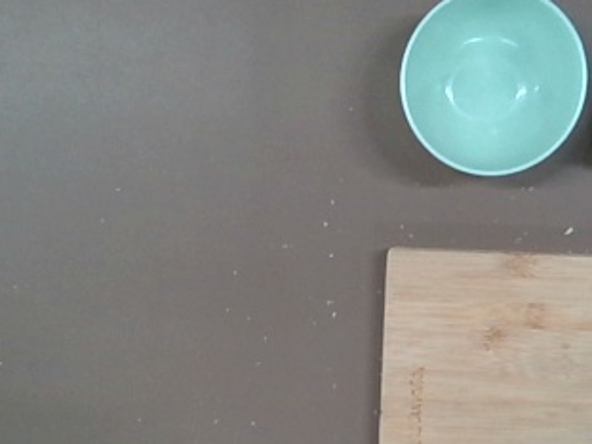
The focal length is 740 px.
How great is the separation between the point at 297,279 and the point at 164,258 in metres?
0.103

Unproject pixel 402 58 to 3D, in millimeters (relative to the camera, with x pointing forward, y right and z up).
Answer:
(536, 77, 116)

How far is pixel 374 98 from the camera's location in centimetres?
54.0

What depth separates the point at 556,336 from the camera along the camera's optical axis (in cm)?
52.0

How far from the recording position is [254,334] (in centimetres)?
56.6

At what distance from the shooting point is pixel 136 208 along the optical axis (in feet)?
1.870

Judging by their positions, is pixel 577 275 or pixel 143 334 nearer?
pixel 577 275

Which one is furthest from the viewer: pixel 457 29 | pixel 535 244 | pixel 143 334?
pixel 143 334

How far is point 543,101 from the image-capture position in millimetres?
496

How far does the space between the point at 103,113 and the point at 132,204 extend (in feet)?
0.228

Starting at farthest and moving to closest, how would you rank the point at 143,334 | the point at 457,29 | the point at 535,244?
the point at 143,334 > the point at 535,244 > the point at 457,29

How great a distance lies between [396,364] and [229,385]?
133mm

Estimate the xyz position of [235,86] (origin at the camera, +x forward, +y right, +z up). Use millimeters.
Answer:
(553, -43, 97)

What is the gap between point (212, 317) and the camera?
56.9 cm

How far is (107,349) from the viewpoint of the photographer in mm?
582

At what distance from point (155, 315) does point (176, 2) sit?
230mm

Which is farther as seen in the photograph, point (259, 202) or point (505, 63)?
point (259, 202)

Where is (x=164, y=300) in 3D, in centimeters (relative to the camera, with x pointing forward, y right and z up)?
(57.3, -10.0, -6.1)

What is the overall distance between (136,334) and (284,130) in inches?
7.65

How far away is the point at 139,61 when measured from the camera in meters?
0.561

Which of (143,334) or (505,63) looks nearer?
(505,63)

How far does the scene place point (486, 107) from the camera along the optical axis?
517 millimetres
